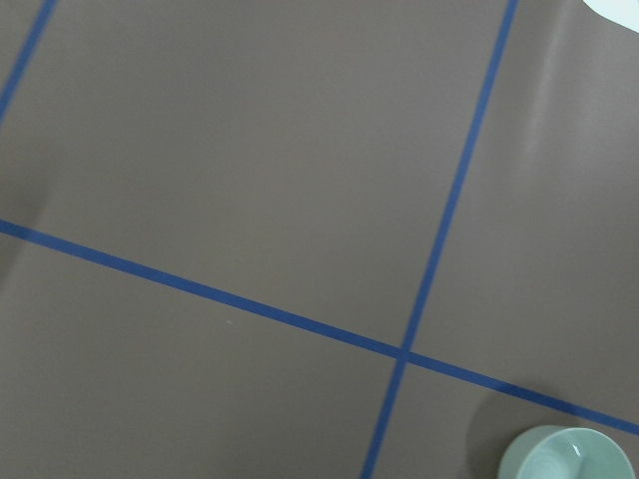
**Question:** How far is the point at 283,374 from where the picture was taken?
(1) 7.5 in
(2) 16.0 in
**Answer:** (2)

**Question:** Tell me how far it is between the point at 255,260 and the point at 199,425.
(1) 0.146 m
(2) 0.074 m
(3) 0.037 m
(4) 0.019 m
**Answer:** (1)

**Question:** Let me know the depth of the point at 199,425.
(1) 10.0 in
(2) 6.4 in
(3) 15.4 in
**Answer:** (3)

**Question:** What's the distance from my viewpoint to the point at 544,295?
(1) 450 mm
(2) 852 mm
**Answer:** (1)

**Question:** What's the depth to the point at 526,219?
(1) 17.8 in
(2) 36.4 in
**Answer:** (1)

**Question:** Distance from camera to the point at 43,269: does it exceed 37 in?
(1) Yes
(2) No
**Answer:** (2)

